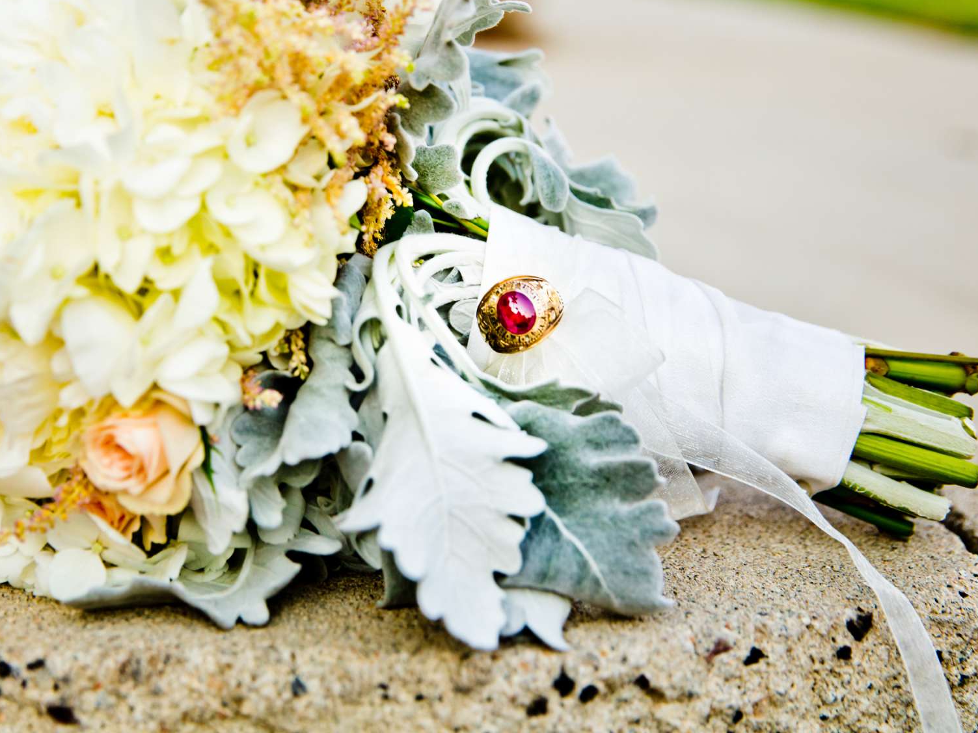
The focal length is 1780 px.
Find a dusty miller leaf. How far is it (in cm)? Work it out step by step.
Location: (444, 477)
Edges: (391, 246), (481, 646)
Size in pixels = √((481 − 391)² + (646 − 246)²) = 410 px
Physical size ≈ 10.6 cm
Depth = focal length × physical size / size in pixels = 1780 × 10.6 / 410 = 46.0 cm
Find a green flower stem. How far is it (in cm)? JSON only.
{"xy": [917, 460], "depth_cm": 53.8}
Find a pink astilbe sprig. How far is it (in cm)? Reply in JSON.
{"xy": [310, 25], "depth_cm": 46.5}
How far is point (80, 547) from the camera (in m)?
0.493
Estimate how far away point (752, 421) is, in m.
0.530
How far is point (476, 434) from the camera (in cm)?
46.3
